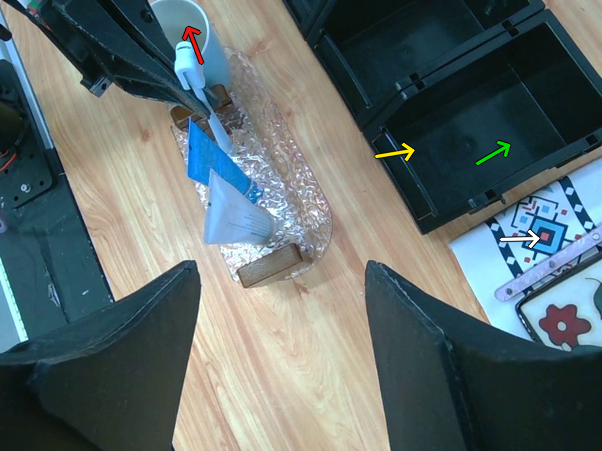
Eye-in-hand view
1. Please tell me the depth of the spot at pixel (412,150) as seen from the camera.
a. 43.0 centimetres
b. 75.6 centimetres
a
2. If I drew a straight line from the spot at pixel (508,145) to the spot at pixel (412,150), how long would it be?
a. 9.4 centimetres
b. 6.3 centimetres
a
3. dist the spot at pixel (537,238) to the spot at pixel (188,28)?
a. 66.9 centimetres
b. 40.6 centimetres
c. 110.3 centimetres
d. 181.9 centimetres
b
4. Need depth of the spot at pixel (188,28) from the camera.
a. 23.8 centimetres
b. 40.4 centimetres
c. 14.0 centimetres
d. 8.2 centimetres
b
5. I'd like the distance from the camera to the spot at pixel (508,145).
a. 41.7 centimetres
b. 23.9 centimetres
a
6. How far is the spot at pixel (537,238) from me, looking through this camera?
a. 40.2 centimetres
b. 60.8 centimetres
a
